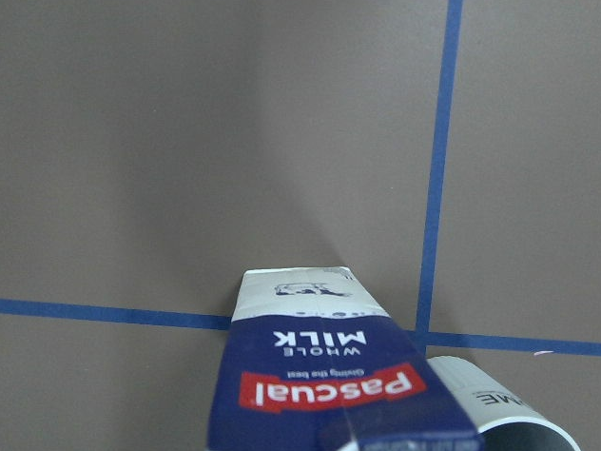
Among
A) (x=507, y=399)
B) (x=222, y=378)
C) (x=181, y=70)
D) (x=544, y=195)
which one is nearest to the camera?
(x=222, y=378)

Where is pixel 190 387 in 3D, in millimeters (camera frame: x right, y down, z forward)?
(-77, 114, 310)

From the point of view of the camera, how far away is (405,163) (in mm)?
310

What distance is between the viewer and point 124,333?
30.4 centimetres

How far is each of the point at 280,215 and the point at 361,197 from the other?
58 mm

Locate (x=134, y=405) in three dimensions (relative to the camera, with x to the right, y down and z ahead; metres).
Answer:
(-0.116, 0.126, 0.308)

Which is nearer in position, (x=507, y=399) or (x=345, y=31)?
(x=507, y=399)

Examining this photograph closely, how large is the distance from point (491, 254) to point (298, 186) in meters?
0.148

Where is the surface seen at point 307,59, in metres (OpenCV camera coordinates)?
(0.005, -0.112, 0.300)

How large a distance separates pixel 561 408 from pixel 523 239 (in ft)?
0.438

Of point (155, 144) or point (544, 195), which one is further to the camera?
point (544, 195)

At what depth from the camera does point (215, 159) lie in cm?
30.0

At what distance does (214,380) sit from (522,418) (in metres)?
0.195

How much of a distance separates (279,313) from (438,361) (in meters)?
0.146

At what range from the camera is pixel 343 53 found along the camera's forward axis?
301mm

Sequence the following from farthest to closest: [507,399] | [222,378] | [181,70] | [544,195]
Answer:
[544,195] → [181,70] → [507,399] → [222,378]

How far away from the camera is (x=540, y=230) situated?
32.0cm

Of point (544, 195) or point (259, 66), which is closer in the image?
point (259, 66)

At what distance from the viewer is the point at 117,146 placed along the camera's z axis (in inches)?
11.63

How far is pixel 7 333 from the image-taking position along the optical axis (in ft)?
0.981

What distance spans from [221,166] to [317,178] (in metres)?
0.066

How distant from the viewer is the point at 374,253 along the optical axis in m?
0.313

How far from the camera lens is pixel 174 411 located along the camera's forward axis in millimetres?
310
